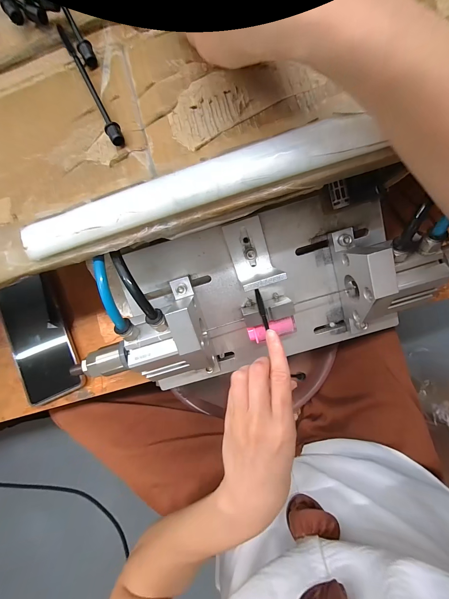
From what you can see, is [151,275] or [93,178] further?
[151,275]

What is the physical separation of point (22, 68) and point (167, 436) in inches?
17.92

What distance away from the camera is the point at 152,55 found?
190mm

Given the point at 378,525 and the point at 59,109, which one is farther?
the point at 378,525

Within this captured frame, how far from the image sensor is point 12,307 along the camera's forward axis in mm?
336

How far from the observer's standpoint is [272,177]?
16.6 centimetres

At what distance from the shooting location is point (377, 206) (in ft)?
0.834

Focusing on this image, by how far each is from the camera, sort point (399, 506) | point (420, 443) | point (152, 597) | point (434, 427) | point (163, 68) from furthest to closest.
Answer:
1. point (434, 427)
2. point (420, 443)
3. point (399, 506)
4. point (152, 597)
5. point (163, 68)

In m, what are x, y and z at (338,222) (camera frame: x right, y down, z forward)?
(0.116, -0.078, 0.256)

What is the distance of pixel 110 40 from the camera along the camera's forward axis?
196mm

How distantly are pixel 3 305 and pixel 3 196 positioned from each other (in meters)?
0.200

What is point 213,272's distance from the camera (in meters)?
0.267

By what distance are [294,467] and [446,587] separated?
18.3 cm

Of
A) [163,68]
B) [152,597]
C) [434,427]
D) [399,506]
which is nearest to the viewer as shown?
[163,68]

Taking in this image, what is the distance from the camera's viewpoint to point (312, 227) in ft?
0.843

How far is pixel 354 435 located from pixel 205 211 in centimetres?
40.4

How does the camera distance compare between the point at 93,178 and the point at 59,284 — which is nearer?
the point at 93,178

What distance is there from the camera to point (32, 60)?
206mm

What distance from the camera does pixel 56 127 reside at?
196 mm

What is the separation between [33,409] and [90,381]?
83 mm

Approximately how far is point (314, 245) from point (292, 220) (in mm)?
34

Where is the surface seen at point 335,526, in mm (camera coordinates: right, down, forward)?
(111, 227, 253)

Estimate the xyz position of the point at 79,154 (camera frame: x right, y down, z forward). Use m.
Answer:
(-0.111, -0.111, 0.193)
